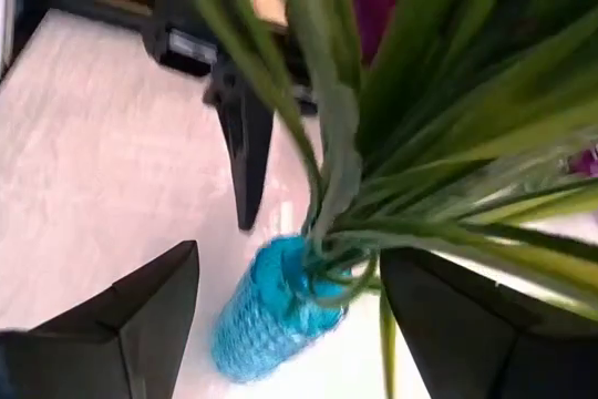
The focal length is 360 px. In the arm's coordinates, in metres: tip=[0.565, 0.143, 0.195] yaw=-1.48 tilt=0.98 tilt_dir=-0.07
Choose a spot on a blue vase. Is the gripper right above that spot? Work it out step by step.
Blue vase: pixel (271, 321)
Going straight down, the gripper lands at: (206, 365)
Offset right in the image ≈ 0.015 m
Offset up in the image ≈ 0.002 m
Image right, in the arm's axes = (cos(yaw), sin(yaw)) = (cos(-1.48), sin(-1.48)) = (0.091, -0.996)
Image up, in the arm's axes = (-sin(yaw), cos(yaw)) = (0.996, 0.091)
Move = offset right · image right + offset up · image up = 0.015 · (0.091, -0.996) + 0.002 · (0.996, 0.091) = (0.003, -0.015) m
Goal = tip + move = (0.565, 0.143) + (0.003, -0.015) = (0.568, 0.128) m
Length of the move = √(0.003² + (-0.015)²) = 0.015 m
Lined up (within 0.02 m)? 0.015 < 0.02, so yes
